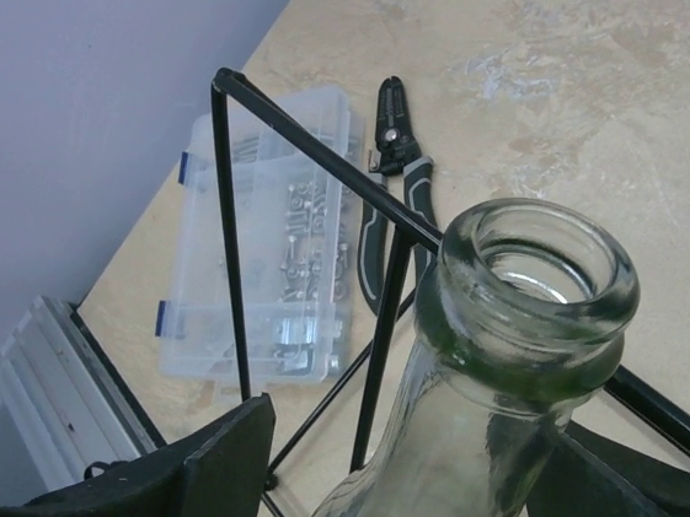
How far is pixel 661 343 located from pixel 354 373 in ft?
0.609

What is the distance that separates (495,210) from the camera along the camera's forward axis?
0.086 meters

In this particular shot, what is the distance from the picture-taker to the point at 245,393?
28.2 cm

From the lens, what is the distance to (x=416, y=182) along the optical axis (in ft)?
1.171

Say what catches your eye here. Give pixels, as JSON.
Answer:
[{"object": "clear bottle", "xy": [459, 391]}]

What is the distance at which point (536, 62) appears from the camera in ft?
1.129

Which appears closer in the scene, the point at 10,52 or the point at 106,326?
the point at 10,52

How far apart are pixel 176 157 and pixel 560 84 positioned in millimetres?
368

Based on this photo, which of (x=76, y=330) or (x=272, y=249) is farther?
(x=76, y=330)

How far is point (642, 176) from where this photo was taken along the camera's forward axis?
0.291 metres

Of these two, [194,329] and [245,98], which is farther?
[194,329]

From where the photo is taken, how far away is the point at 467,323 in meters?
0.080

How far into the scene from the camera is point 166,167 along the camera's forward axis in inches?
21.40

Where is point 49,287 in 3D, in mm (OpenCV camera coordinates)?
(-282, 29, 541)

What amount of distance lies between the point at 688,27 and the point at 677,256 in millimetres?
141

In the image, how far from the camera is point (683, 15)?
0.303 m

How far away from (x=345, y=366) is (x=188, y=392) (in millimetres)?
142

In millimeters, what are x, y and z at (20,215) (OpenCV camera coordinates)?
(-277, -36, 487)
